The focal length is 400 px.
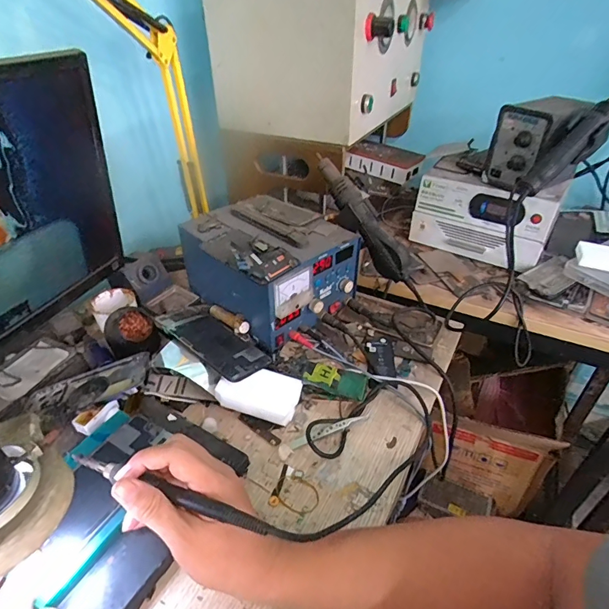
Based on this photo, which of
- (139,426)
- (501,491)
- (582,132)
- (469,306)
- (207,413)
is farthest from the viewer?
(501,491)

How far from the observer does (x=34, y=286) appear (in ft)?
1.715

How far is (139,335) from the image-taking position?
570mm

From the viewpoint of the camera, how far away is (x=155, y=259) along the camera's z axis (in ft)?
2.228

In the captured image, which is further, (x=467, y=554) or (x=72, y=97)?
(x=72, y=97)

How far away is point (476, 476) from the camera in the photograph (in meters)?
1.035

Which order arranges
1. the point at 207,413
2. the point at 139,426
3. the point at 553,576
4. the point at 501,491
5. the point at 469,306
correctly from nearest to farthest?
the point at 553,576
the point at 139,426
the point at 207,413
the point at 469,306
the point at 501,491

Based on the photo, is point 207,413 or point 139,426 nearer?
point 139,426

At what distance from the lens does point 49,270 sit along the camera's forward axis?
53.9 centimetres

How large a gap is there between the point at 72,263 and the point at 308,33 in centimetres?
49.1

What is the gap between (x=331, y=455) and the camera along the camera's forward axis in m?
0.453

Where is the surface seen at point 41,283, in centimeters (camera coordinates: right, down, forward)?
(-34.8, -2.7, 53.2)

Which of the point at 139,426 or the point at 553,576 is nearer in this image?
the point at 553,576

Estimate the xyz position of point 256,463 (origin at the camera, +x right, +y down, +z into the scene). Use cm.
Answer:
(-5.5, 18.1, 45.7)

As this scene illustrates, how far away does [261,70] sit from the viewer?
0.694m

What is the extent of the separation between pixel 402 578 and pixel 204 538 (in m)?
0.158

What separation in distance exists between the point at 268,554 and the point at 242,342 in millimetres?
293

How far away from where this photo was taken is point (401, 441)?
1.568 feet

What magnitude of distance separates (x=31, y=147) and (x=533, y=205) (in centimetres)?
73.4

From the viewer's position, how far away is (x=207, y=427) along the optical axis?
0.492 meters

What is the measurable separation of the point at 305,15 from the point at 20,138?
42.7cm

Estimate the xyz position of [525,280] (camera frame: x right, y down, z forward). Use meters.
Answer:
(0.383, -0.042, 0.697)

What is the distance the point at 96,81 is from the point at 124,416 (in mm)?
575
